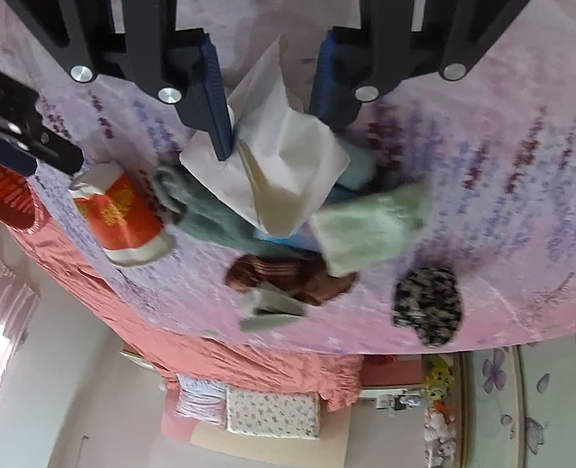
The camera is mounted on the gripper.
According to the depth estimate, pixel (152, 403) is 219.4 cm from the camera.
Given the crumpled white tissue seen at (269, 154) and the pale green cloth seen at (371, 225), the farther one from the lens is the pale green cloth.
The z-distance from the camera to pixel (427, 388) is 170.3 cm.
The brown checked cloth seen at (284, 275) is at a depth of 22.1 cm.
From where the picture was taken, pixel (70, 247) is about 85.9 cm away.
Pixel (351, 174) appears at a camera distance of 16.5 cm.
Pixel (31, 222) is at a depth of 34.9 cm.
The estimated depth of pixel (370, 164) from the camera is 16.5 cm.
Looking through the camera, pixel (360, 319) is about 34.3 cm away.
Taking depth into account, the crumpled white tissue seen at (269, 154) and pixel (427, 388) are 217.9 cm apart.
